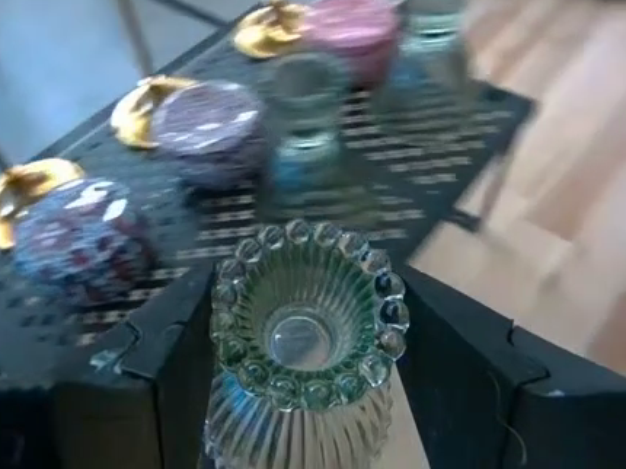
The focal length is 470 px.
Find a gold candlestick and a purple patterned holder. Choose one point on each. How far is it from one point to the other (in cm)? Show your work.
Gold candlestick: pixel (26, 181), depth: about 31.7 cm
Purple patterned holder: pixel (85, 252), depth: about 25.3 cm
Gap in the image plane: about 7.7 cm
Depth gap = 31.7 - 25.3 = 6.4 cm
Straight-line distance = sqrt(gap in the image plane^2 + depth gap^2) = sqrt(7.7^2 + 6.4^2) = 10.0 cm
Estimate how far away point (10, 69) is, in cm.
232.2
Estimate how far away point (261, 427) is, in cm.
10.3
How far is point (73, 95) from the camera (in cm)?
210.3
